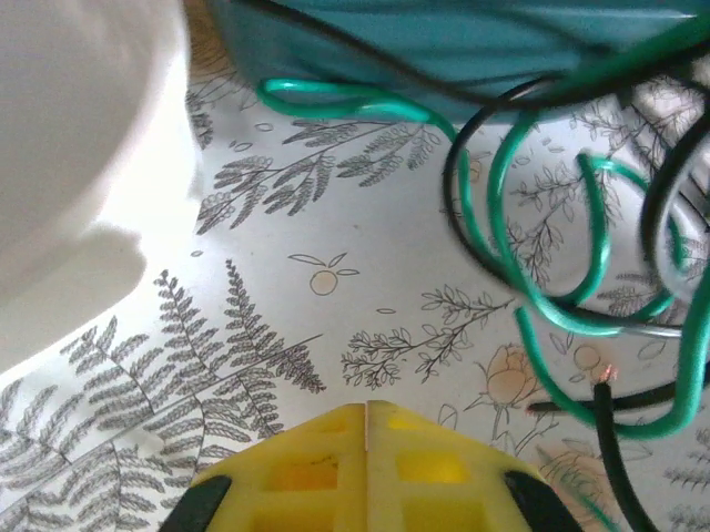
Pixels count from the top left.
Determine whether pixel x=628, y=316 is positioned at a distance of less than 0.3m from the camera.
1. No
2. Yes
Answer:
2.
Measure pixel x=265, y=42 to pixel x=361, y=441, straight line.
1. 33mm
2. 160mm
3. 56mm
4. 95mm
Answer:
4.
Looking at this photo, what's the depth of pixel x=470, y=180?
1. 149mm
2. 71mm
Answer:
1.
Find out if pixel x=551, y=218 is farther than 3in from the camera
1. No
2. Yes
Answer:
2.
